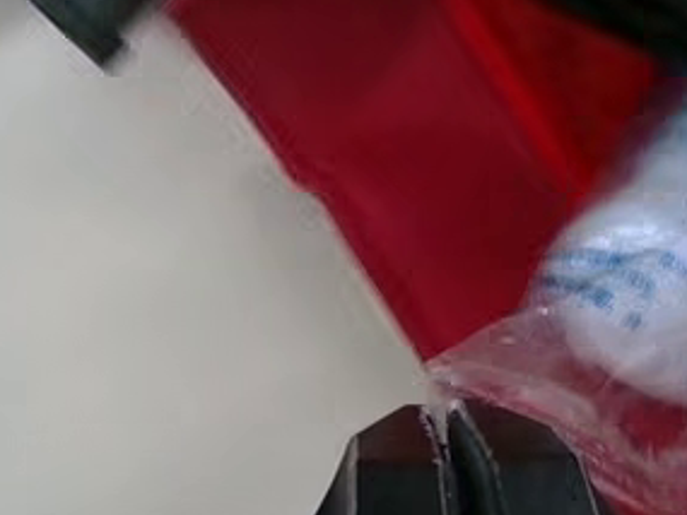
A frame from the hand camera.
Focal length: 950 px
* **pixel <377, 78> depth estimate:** 0.16 m
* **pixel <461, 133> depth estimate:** 0.15 m
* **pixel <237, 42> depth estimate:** 0.17 m
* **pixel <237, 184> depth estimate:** 0.16 m
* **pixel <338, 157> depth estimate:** 0.15 m
